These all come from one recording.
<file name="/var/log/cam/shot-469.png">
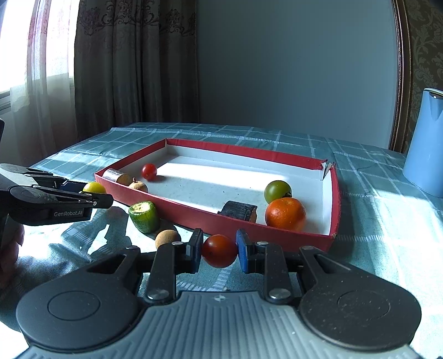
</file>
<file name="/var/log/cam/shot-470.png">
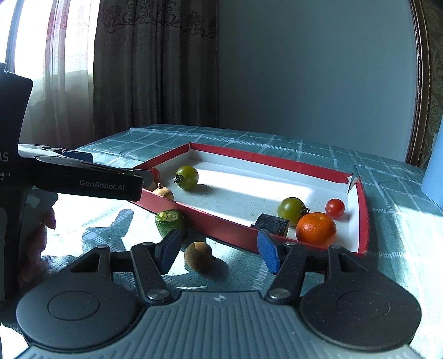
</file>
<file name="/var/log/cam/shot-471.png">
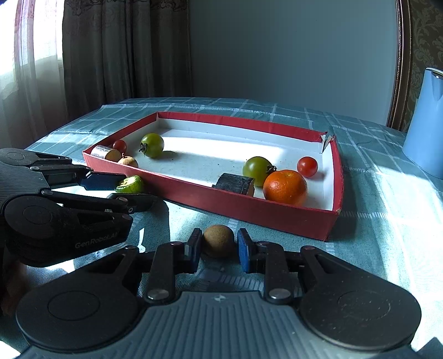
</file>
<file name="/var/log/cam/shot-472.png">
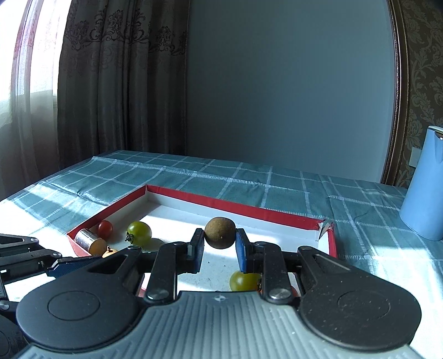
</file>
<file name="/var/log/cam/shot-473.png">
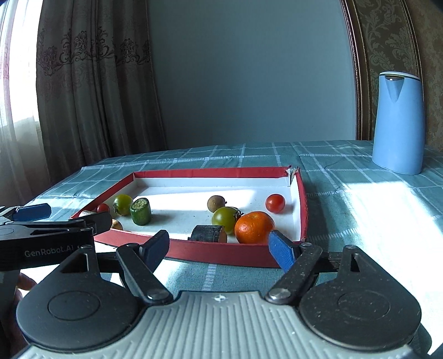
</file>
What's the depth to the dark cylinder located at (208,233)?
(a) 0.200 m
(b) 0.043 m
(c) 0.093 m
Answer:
a
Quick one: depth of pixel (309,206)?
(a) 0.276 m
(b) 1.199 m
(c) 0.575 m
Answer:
a
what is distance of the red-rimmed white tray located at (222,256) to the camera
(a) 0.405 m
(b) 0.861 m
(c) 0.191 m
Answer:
c
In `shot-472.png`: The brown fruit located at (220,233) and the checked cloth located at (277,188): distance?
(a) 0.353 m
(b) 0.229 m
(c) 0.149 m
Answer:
a
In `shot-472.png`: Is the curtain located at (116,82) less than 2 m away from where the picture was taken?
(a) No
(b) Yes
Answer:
b
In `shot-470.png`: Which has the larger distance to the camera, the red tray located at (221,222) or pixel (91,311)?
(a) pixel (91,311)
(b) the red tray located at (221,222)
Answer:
b
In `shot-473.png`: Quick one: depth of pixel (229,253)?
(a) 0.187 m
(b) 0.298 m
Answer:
a
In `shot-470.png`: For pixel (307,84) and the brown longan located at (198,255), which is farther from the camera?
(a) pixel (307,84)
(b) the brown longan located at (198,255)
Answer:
a
